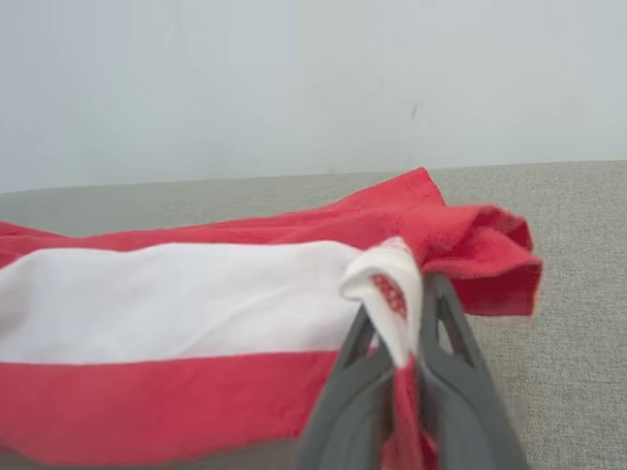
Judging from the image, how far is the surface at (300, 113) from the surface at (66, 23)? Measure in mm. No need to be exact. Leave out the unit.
316
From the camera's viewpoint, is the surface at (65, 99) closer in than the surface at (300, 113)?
No
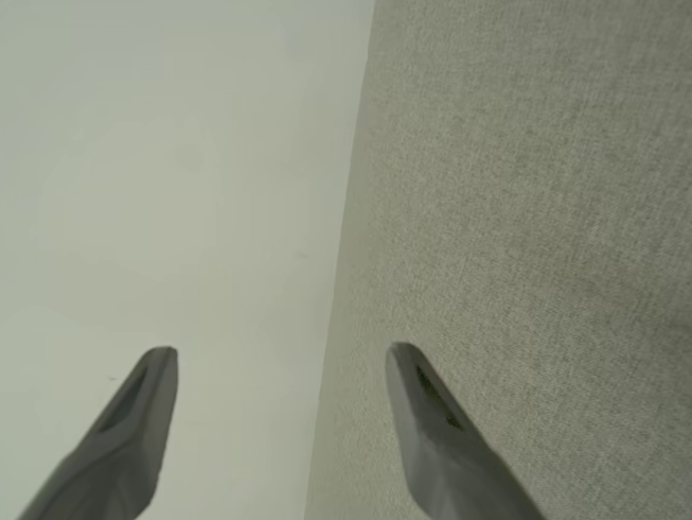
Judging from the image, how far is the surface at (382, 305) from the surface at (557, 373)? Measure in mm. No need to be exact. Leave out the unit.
156
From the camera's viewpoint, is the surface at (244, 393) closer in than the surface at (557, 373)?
No
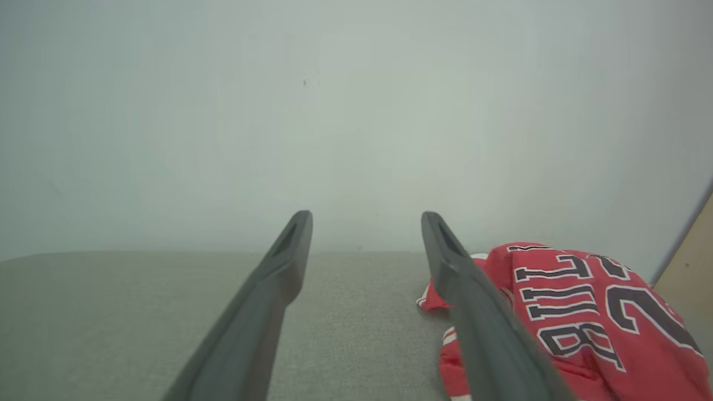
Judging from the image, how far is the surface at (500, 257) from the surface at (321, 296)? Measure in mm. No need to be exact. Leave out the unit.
202
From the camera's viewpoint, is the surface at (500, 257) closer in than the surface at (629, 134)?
Yes
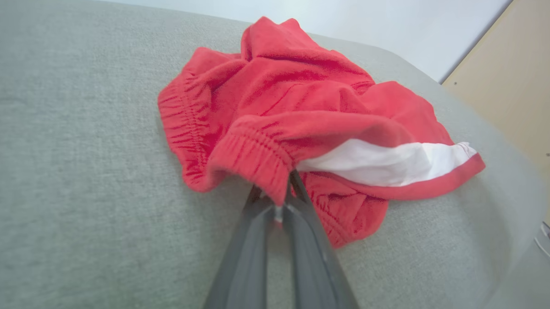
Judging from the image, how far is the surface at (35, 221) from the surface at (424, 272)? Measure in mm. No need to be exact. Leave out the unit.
238
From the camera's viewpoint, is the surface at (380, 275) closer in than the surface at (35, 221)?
No
